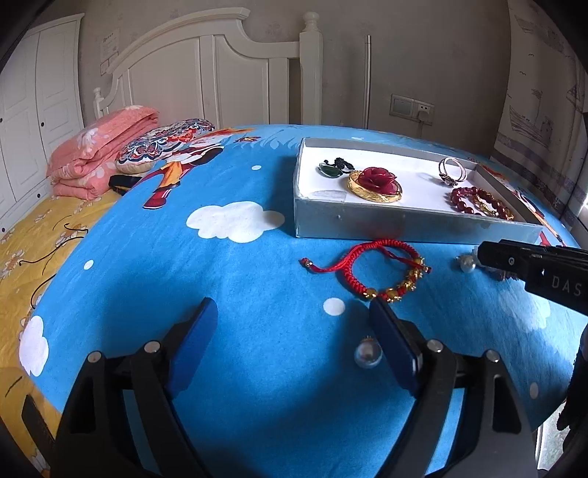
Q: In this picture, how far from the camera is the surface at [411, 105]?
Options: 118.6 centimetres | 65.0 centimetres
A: 65.0 centimetres
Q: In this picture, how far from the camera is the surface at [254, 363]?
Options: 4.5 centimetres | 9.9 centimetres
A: 9.9 centimetres
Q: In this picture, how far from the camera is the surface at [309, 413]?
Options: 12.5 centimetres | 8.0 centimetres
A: 8.0 centimetres
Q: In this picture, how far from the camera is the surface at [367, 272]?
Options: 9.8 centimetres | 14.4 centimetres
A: 14.4 centimetres
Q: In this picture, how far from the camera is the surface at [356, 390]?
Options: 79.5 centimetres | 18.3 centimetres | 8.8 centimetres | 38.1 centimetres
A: 8.8 centimetres
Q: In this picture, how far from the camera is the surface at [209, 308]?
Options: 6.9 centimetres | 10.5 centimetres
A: 10.5 centimetres
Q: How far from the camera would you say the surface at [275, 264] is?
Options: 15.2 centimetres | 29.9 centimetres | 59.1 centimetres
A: 15.2 centimetres
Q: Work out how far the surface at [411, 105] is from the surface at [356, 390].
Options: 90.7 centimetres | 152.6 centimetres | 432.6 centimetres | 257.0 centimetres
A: 90.7 centimetres
